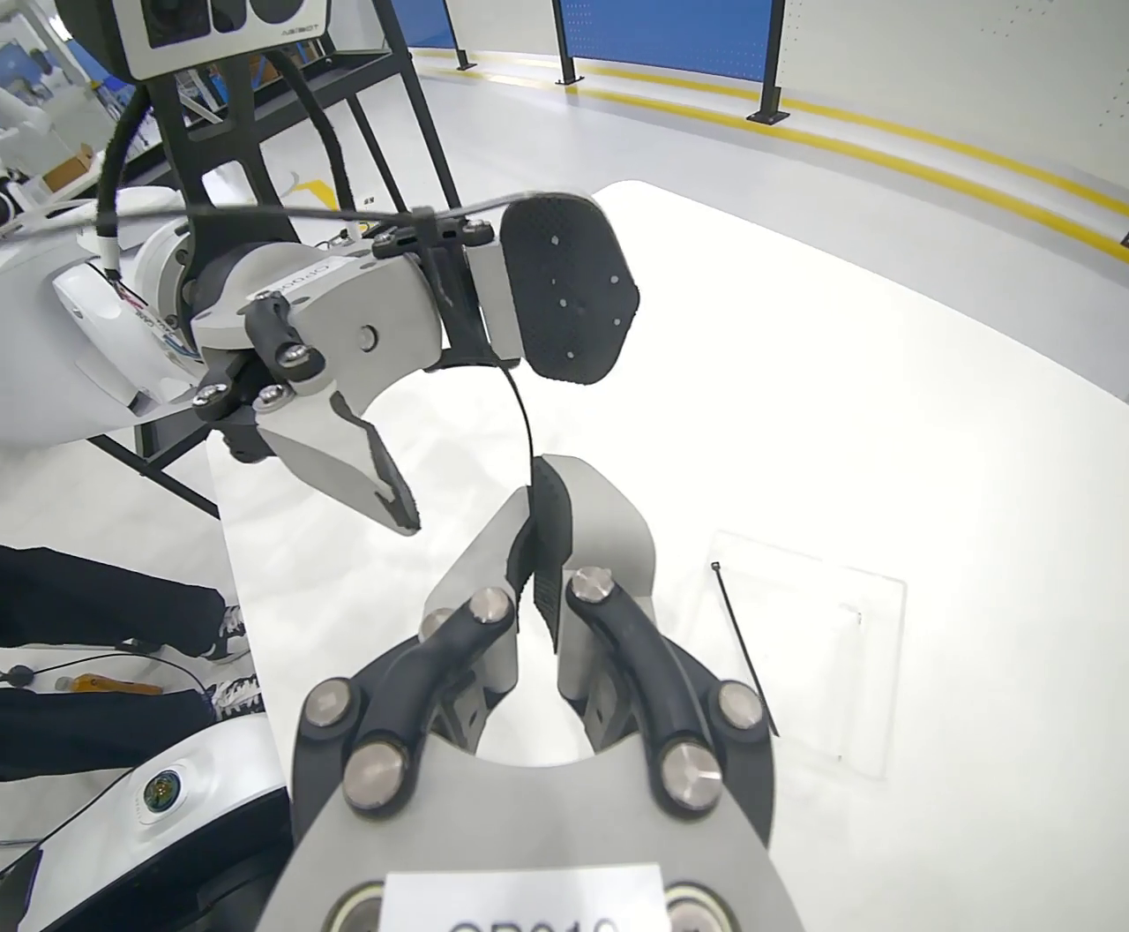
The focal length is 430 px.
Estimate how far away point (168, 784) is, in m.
0.469
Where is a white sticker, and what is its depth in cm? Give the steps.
Location: (624, 898)
Opposite edges: (384, 898), (664, 898)
Apparent size = 664 - 384 = 280 px
True size: about 3.4 cm
Distance = focal length * true size / apparent size = 430 * 3.4 / 280 = 5.2 cm
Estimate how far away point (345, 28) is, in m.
2.807
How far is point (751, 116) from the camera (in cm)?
168.4
